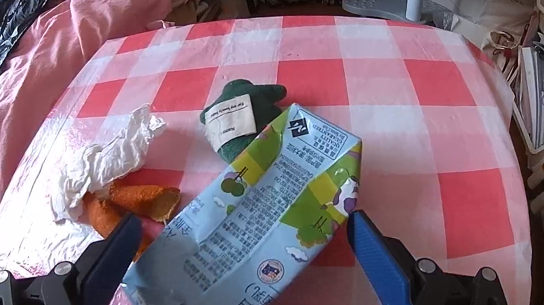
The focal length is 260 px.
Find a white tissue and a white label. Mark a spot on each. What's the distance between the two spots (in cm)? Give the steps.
White tissue: pixel (96, 166), depth ~ 16.0 cm
White label: pixel (229, 119), depth ~ 15.3 cm
Gap in the image plane ~ 10.1 cm
Depth gap = 16.0 - 15.3 = 0.7 cm
Distance = sqrt(gap in the image plane**2 + depth gap**2) = sqrt(10.1**2 + 0.7**2) = 10.1 cm
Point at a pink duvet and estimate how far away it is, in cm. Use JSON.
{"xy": [75, 34], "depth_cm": 34.4}
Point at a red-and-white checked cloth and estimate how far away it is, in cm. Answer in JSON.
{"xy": [426, 103], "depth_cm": 14.9}
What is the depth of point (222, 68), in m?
0.22
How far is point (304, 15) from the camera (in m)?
1.02
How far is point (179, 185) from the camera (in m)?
0.16
